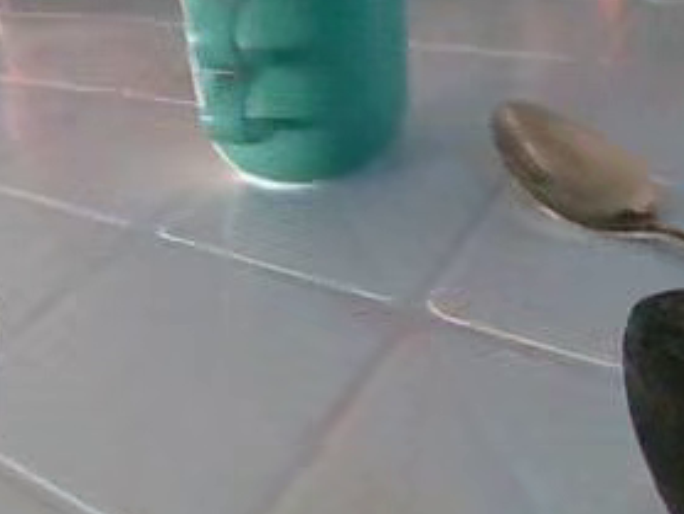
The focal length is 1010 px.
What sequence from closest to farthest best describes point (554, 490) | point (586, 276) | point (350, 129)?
point (554, 490) → point (586, 276) → point (350, 129)

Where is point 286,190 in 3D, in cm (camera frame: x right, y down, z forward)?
(-2.1, -2.4, 36.4)

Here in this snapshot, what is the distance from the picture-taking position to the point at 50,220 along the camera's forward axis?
0.36 metres

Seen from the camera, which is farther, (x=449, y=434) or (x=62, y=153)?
(x=62, y=153)

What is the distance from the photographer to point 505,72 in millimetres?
454

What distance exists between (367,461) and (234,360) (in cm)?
5.6

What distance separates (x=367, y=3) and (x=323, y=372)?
0.13 meters

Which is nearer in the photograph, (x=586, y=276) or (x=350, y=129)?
(x=586, y=276)

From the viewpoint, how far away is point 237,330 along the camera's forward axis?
0.936 feet

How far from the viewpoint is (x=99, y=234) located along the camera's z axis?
349 mm

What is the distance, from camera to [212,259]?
32.5 cm

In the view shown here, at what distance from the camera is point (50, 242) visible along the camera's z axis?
349mm

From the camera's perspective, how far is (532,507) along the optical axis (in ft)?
0.71

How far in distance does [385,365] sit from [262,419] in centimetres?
3.7

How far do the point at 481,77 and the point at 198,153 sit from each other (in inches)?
5.28

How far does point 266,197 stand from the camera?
1.181 feet

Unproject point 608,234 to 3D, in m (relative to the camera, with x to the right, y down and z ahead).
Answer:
(0.081, -0.007, 0.313)

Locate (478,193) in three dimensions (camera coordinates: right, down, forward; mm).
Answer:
(46, -22, 347)

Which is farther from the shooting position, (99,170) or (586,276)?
(99,170)

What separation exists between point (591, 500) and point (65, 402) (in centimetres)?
13.5

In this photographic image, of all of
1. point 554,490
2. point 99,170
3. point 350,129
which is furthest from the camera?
point 99,170

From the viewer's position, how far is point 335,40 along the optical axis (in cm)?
32.7

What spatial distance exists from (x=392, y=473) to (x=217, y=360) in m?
0.07
